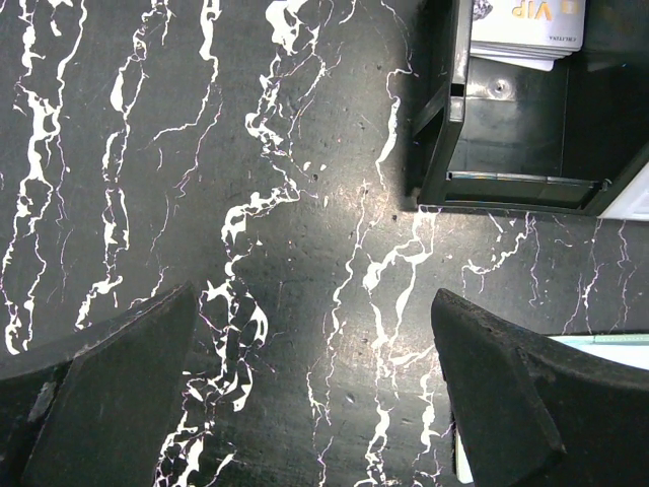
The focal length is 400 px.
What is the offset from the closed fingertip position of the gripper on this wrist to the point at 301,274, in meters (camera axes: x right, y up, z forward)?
(-0.009, -0.001, 0.138)

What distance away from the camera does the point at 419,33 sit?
0.933 ft

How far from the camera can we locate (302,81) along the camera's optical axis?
11.22 inches

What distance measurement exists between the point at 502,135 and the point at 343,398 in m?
0.222

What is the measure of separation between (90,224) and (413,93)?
25.2cm

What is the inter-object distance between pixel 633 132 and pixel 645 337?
0.514 feet

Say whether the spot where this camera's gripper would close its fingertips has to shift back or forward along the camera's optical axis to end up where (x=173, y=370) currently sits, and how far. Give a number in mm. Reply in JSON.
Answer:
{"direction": "back", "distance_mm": 23}

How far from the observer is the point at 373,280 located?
28.7cm

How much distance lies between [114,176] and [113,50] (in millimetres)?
91

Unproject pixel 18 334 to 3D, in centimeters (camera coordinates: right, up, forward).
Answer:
(-21.9, -6.5, 28.8)

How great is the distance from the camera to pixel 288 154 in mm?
286

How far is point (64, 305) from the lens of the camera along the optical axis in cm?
28.8

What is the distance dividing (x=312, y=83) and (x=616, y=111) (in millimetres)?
192

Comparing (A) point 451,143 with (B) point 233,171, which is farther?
(B) point 233,171

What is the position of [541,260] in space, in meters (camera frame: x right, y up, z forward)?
(0.163, -0.010, 0.287)

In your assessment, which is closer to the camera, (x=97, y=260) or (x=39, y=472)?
(x=39, y=472)

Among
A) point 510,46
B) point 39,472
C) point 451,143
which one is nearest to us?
point 39,472

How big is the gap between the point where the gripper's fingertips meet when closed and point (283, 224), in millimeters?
143

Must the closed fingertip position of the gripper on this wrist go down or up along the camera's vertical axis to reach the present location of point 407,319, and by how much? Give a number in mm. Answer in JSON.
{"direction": "down", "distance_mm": 34}

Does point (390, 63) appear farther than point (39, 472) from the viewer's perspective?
Yes

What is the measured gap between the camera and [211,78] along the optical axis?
0.285 m

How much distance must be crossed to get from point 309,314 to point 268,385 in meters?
0.060

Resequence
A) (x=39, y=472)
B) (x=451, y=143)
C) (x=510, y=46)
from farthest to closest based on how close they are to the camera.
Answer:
(x=510, y=46) > (x=451, y=143) > (x=39, y=472)

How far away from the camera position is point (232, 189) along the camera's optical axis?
11.26 inches

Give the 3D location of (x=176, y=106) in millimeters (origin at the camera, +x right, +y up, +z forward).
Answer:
(-101, 101, 285)

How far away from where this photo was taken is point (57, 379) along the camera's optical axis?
0.070 m

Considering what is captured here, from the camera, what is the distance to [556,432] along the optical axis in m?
0.071
